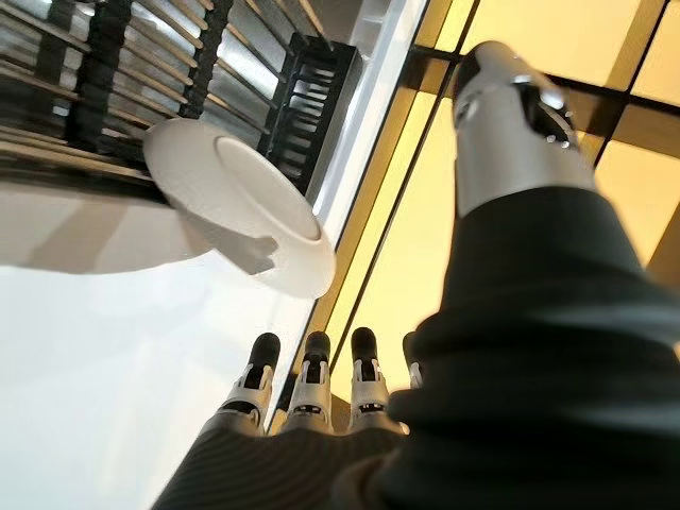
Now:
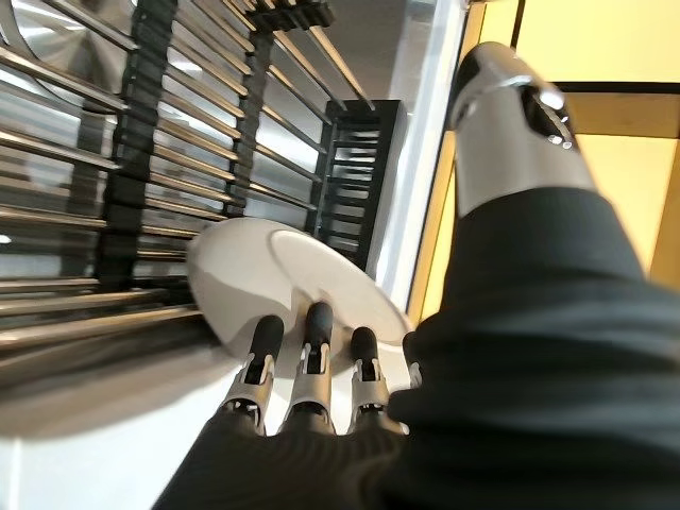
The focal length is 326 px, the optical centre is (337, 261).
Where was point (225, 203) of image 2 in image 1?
[183, 105]
